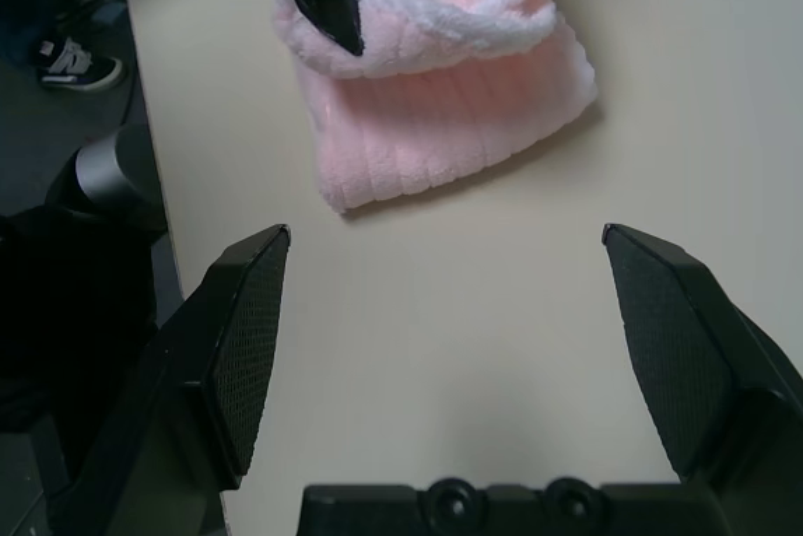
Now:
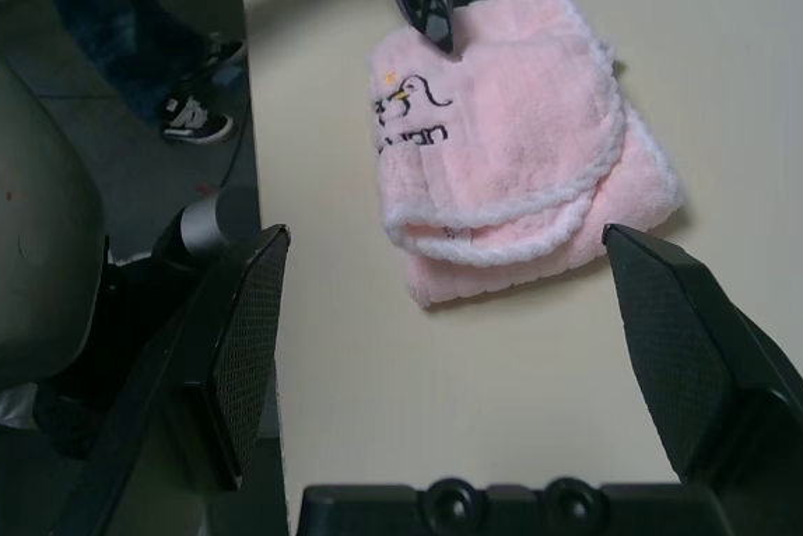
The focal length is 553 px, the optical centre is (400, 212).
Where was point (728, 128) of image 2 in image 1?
[634, 20]
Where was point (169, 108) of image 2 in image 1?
[45, 52]
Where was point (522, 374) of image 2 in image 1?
[450, 278]
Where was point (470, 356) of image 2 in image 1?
[397, 266]
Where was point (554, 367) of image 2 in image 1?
[481, 267]
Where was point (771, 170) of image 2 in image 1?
[675, 58]
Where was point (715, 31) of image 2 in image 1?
out of view
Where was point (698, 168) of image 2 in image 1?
[608, 62]
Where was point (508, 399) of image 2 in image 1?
[438, 303]
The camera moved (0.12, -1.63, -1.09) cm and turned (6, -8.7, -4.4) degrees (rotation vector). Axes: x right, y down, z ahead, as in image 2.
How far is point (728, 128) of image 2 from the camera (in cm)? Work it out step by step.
In image 1: (634, 20)
Lens distortion: small
Corrected for the turn = (634, 20) rotated by (-6, 8.7, 4.4) degrees = (745, 93)
Shift in y = 93 - 128 = -35 px
Pixels from centre = 93 - 212 = -119 px
Depth = (focal length · move down - pixels from centre · move ahead) / shift = (553 · (-1.63) - (-119) · (-1.09)) / (-35) = (-901.39 - 129.71) / (-35) = -1031.1 / (-35) = 29.5 cm
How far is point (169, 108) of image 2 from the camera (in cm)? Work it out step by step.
In image 1: (45, 52)
Lens distortion: small
Corrected for the turn = (45, 52) rotated by (-6, 8.7, 4.4) degrees = (170, 102)
Shift in y = 102 - 108 = -6 px, too small to triangulate
Estimated depth ≈ 138.8 cm
